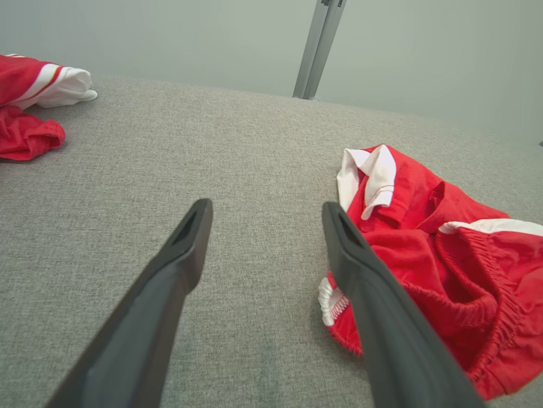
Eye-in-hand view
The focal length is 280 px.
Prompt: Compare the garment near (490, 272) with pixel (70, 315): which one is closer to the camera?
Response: Pixel (70, 315)

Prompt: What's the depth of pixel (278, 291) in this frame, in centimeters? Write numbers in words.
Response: Eighteen centimetres

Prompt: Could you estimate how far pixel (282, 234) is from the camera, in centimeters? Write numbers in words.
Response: Twenty-one centimetres

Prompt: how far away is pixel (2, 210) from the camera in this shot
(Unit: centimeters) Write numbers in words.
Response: Seventeen centimetres

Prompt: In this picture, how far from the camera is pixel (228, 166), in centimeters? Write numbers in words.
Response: Twenty-five centimetres

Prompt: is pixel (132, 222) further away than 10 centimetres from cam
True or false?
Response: True

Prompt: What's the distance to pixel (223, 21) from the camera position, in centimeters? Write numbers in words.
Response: Fifty-nine centimetres

